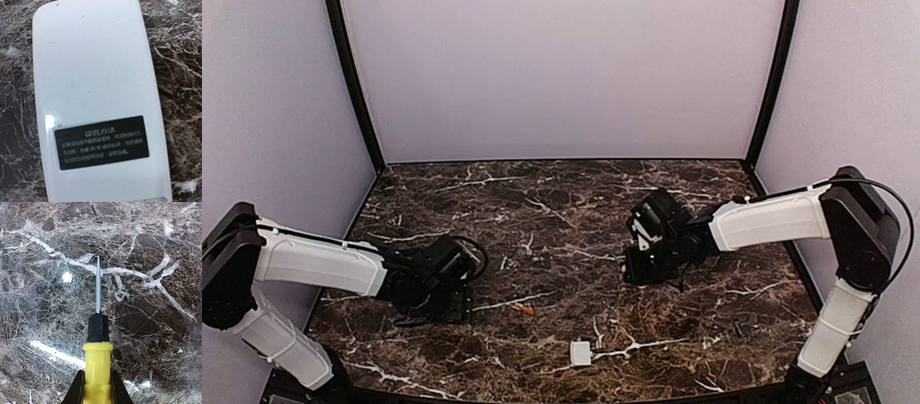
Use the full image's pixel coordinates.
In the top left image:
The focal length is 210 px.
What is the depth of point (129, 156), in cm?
8.2
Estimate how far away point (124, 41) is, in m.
0.085
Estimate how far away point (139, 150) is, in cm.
8.2
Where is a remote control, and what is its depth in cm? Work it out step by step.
Position in the image: (97, 122)
Opposite edges: (39, 138), (163, 121)
Size in the image = √((163 - 39)² + (138 - 121)²) = 125 px
Physical size ≈ 5.2 cm
Distance = focal length · physical size / size in the image = 210 · 5.2 / 125 = 8.7 cm
